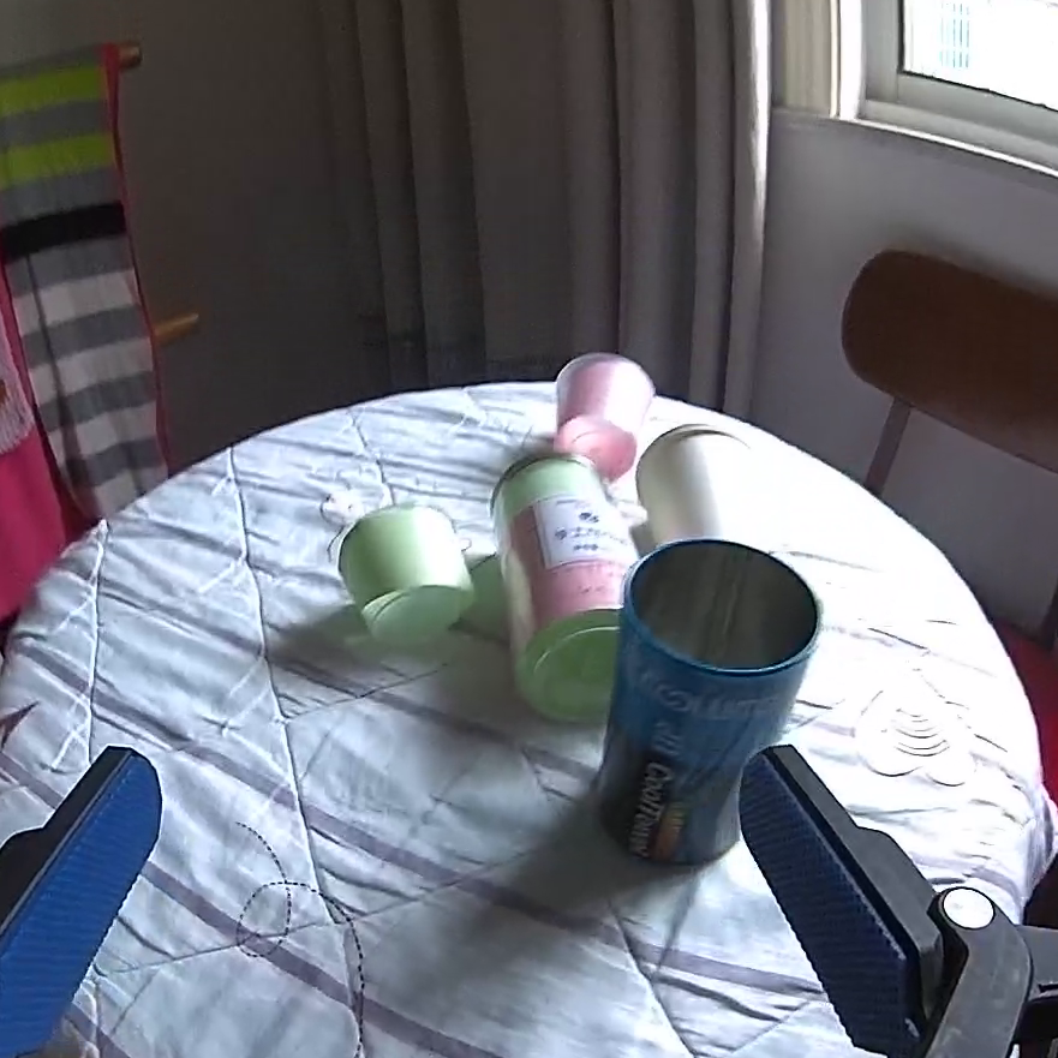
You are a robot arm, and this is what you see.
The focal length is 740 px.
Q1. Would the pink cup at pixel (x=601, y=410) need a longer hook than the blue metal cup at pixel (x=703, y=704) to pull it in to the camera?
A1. yes

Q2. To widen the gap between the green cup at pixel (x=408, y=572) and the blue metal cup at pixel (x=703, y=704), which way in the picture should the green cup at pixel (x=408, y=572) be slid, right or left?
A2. left

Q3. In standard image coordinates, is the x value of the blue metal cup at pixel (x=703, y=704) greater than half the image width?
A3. yes

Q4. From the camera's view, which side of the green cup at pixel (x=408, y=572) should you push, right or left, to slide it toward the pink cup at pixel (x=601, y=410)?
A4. left

